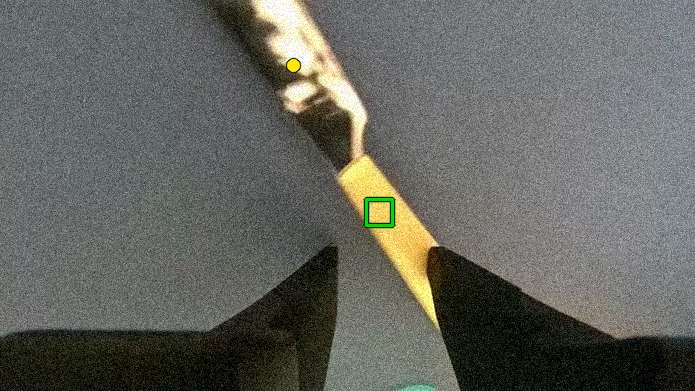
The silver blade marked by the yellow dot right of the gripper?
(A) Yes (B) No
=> (B) No
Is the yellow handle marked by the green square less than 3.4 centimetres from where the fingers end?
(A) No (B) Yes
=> (B) Yes
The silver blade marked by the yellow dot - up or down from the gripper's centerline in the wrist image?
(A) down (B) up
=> (B) up
